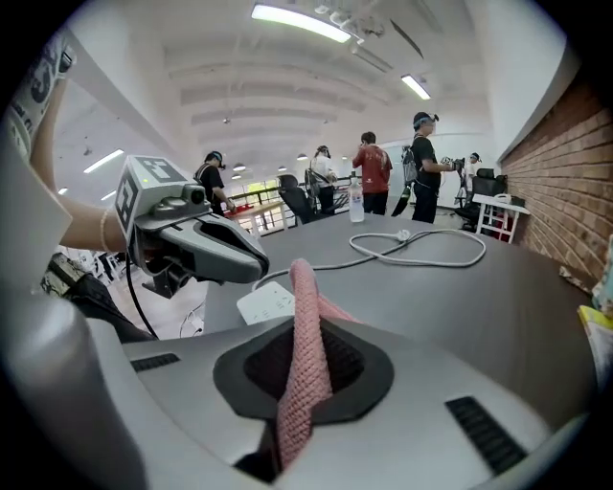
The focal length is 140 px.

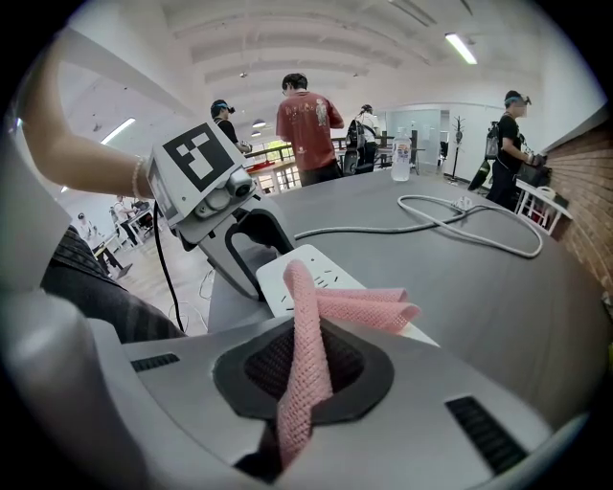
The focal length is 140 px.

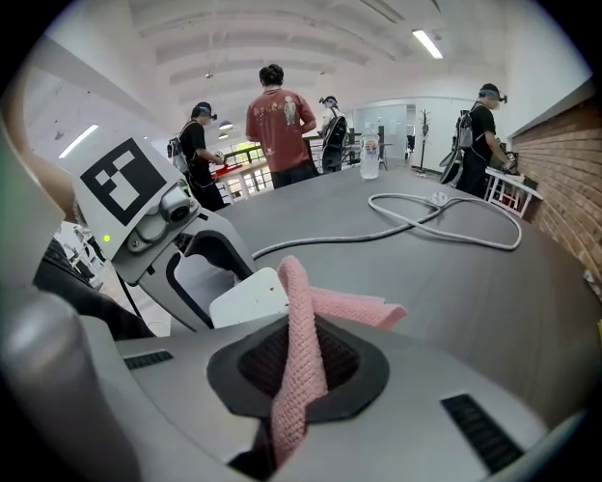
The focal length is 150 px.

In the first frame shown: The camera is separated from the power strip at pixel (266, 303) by 22.2 centimeters.
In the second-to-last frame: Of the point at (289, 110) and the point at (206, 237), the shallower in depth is the point at (206, 237).
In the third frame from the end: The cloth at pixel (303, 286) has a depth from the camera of 11.1 centimeters.
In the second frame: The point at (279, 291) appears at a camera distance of 14.3 centimeters.
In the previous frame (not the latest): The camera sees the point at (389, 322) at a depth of 10.4 centimeters.
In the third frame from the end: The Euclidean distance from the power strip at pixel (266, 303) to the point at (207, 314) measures 14.5 centimeters.
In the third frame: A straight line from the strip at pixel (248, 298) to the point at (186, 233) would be 9.3 centimeters long.
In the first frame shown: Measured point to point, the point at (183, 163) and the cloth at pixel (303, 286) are 527.7 centimeters apart.
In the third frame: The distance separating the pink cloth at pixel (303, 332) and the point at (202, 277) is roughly 21.2 centimeters.
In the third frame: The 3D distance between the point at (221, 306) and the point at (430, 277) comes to 24.6 centimeters.
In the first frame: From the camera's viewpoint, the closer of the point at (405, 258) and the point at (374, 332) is the point at (374, 332).
